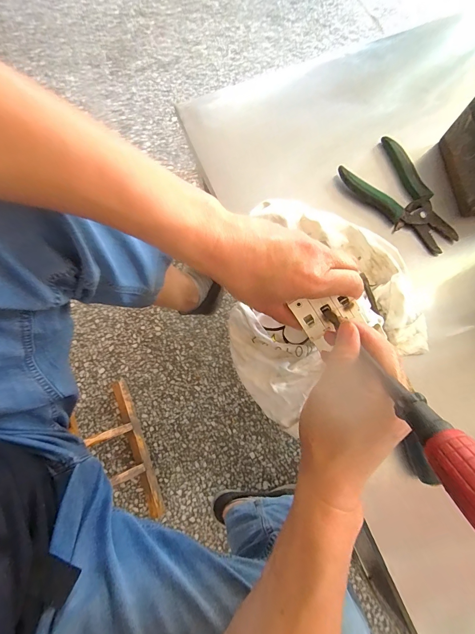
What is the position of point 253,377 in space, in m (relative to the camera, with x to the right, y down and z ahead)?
(0.018, 0.068, 0.357)

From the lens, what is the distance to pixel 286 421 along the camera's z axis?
0.361 m

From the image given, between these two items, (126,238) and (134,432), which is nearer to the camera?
(126,238)

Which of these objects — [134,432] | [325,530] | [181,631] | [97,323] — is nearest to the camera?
[325,530]

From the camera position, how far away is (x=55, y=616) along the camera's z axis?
0.990 ft

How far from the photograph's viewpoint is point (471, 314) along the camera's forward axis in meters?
0.445

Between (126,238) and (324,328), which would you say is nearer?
(324,328)

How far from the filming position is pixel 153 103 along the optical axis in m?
0.998

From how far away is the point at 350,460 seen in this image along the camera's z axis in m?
0.223

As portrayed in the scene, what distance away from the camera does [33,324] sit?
0.965 feet

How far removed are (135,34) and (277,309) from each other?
1.271 m

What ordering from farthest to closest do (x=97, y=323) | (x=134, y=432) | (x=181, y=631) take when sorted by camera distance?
(x=97, y=323)
(x=134, y=432)
(x=181, y=631)

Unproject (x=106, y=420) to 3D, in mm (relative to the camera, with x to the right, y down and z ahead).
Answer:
(-321, 253, 781)

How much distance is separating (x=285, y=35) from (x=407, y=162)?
3.341ft

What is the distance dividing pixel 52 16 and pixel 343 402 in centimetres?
157.2

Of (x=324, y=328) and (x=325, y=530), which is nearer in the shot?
(x=325, y=530)

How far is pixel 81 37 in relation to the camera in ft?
3.476

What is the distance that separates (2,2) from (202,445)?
1647 millimetres

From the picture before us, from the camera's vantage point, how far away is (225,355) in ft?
2.683

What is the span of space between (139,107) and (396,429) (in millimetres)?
1153

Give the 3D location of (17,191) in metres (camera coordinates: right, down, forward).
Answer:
(-0.138, -0.078, 0.199)

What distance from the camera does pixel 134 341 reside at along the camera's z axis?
826 mm

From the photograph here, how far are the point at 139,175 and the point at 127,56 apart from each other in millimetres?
1162
